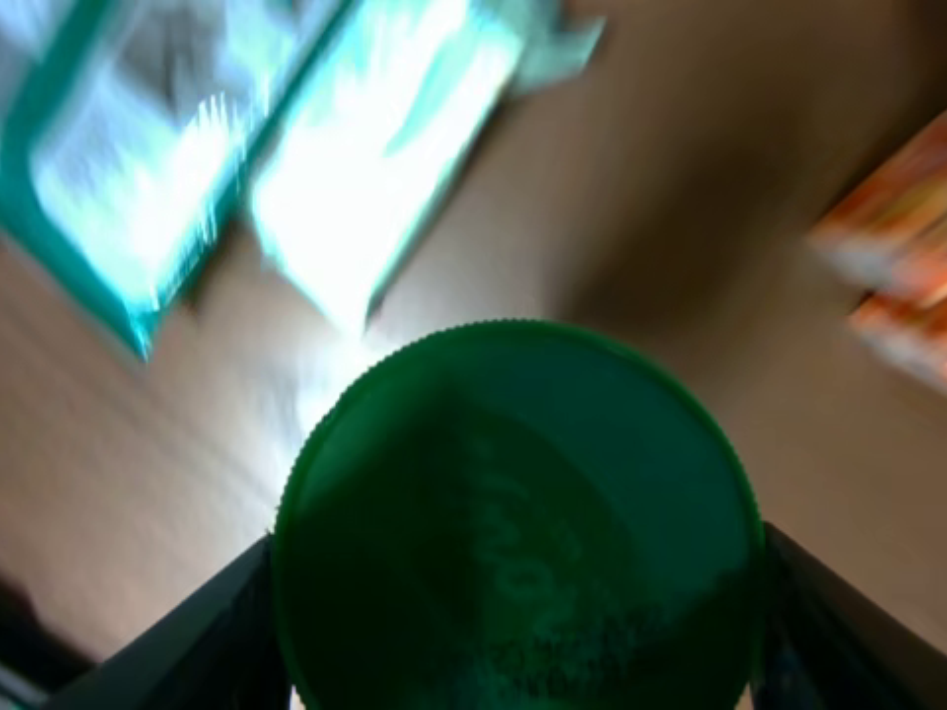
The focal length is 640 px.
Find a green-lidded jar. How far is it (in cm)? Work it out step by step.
Location: (519, 549)
Endpoints: (278, 516), (756, 513)
Span in pixels = √((756 − 278)² + (516 − 513)²) = 478 px
Real span ≈ 6.1 cm
Distance from the camera = focal length × real span / span in pixels = 640 × 6.1 / 478 = 8.2 cm
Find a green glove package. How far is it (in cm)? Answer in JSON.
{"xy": [81, 107], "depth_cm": 21.0}
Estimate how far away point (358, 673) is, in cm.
7.7
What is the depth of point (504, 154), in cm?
22.2
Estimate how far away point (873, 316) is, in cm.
20.8
